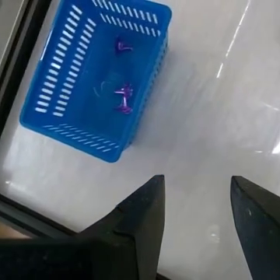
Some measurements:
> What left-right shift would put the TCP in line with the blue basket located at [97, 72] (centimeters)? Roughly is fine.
Left 10 cm.
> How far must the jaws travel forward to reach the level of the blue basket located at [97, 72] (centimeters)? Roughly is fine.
21 cm.
